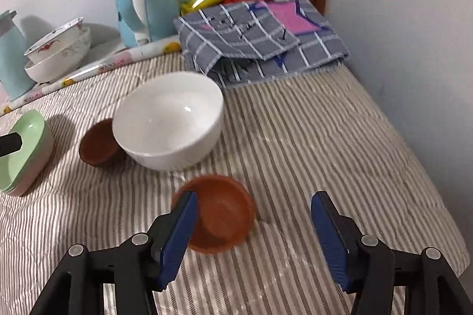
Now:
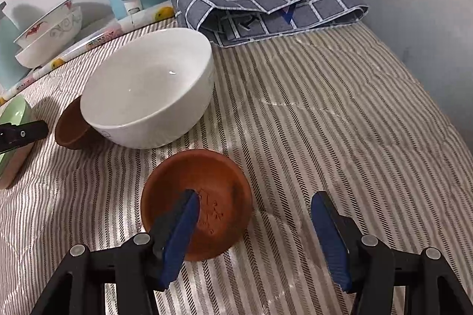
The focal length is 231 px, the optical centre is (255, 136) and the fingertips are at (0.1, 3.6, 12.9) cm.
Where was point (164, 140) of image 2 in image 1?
[182, 166]
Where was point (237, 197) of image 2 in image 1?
[241, 210]
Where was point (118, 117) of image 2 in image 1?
[145, 145]
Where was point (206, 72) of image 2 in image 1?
[219, 116]
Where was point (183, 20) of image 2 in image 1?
[191, 60]
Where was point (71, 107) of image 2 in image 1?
[95, 129]
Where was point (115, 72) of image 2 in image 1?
[138, 105]
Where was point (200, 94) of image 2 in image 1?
[213, 133]
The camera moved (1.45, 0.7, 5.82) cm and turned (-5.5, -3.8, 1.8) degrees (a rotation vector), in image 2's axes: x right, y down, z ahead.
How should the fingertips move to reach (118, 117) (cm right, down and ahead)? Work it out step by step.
Same point in image 1: (145, 145)
Lens distortion: too large to triangulate
Depth ≈ 17.9 cm
Right of the camera ≈ -12.2 cm
Down from the camera ≈ -1.7 cm
From the fingertips = (right, down, depth) - fingertips = (-12.2, -1.7, 17.9) - (0.1, 3.6, 12.9) = (-12.3, -5.3, 5.0) cm
Is that point where the fingertips would close? no
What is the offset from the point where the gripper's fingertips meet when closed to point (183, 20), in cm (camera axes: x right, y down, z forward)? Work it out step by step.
Same point in image 1: (191, 60)
Lens distortion: too large to triangulate
Depth ≈ 28.1 cm
Right of the camera ≈ -9.9 cm
Down from the camera ≈ -16.1 cm
From the fingertips = (right, down, depth) - fingertips = (-9.9, -16.1, 28.1) - (0.1, 3.6, 12.9) = (-10.0, -19.7, 15.2) cm
Is that point where the fingertips would close? no
